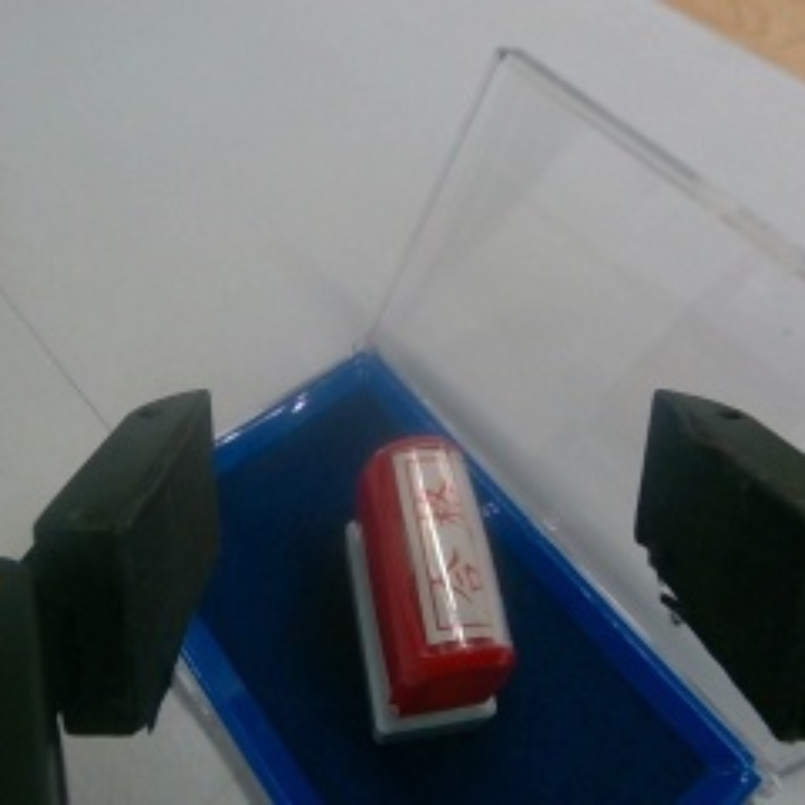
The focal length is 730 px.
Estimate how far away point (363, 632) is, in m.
0.147
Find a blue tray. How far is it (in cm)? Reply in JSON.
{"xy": [598, 732], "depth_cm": 15.1}
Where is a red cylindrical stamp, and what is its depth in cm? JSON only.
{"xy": [447, 645], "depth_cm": 12.6}
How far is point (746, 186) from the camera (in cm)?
26.6
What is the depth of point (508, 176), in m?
0.164
